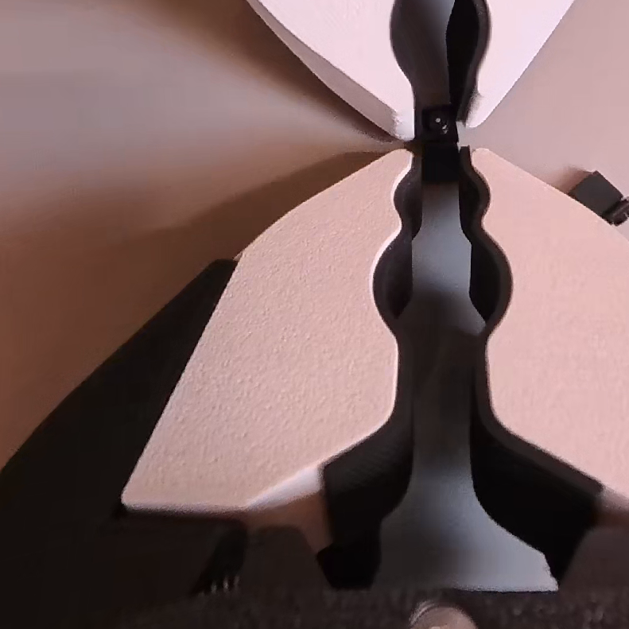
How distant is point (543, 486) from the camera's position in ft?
0.225

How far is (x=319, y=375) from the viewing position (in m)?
0.081

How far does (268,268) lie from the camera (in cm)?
9.8

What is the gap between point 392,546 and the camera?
0.503 feet

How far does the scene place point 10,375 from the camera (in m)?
0.166
